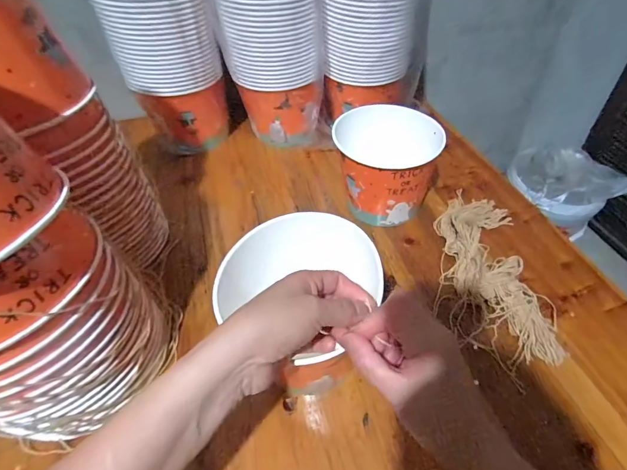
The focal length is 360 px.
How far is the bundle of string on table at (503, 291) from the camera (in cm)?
50.1
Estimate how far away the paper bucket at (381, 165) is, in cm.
57.2
